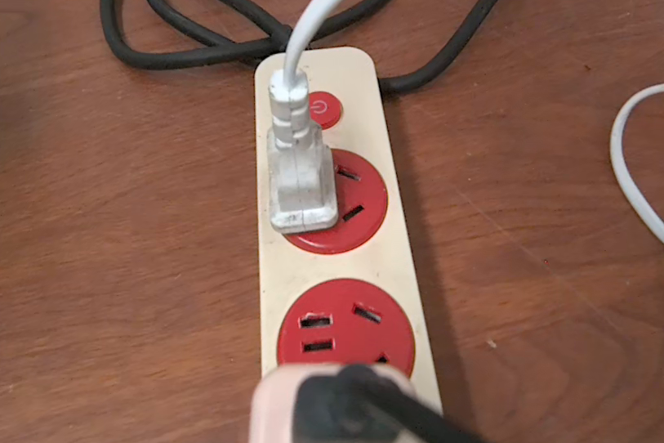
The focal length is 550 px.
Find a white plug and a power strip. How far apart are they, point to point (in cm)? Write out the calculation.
White plug: pixel (302, 188), depth ≈ 15.7 cm
Power strip: pixel (345, 266), depth ≈ 15.8 cm
Offset across the image ≈ 2.4 cm
Depth offset = 15.8 - 15.7 = 0.1 cm
Straight-line distance = √(offset across the image² + depth offset²) = √(2.4² + 0.1²) = 2.4 cm
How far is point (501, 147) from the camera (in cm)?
21.1
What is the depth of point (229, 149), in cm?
21.6
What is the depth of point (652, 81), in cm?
22.7
